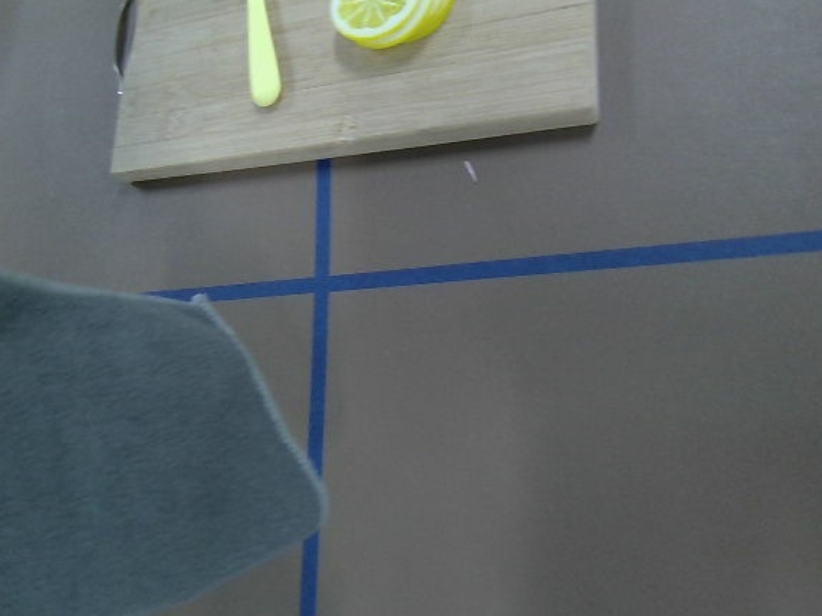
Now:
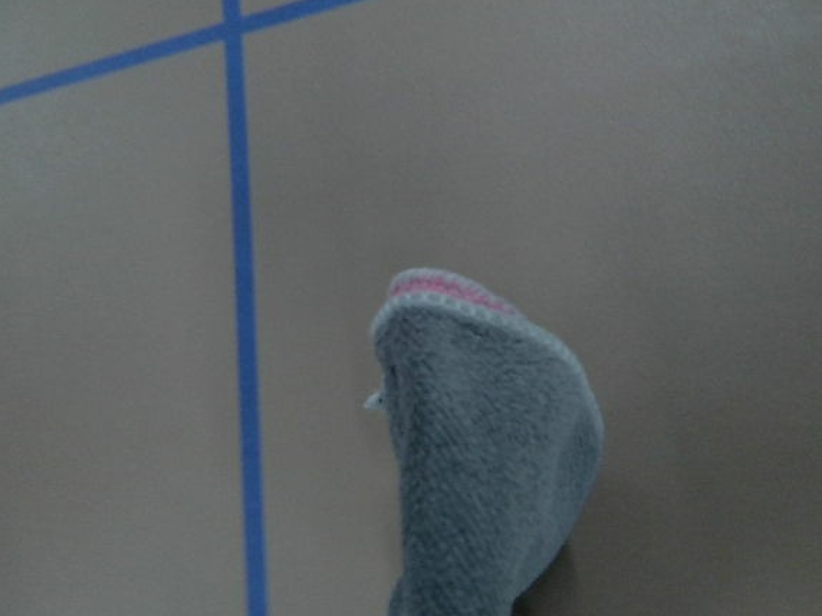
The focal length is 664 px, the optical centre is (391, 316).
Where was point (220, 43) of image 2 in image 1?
[315, 295]
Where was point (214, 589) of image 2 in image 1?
out of view
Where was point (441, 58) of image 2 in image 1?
[497, 351]
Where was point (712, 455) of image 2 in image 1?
out of view
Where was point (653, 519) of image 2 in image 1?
out of view
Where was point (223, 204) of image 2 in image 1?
[303, 439]
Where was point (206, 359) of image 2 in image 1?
[275, 573]
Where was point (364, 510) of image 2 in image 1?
out of view
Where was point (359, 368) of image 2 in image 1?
[400, 613]
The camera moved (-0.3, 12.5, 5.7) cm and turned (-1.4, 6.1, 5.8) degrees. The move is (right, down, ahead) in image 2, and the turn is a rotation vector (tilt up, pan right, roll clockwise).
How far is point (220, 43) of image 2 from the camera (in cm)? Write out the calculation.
Match in image 1: (315, 295)
Lens distortion: small
With the camera's turn undone = (315, 295) rotated by (1.4, -6.1, -5.8) degrees = (240, 290)
Parallax in y = 290 - 43 = 247 px
Pixels from centre = 290 - 316 = -26 px
Depth = (focal length * move down - pixels from centre * move ahead) / parallax = (664 * 12.5 - (-26) * 5.7) / 247 = (8300 - (-148.2)) / 247 = 8448.2 / 247 = 34.2 cm
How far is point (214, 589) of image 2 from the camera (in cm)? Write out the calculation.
Match in image 1: out of view, so can't triangulate
Estimated depth: about 30.0 cm
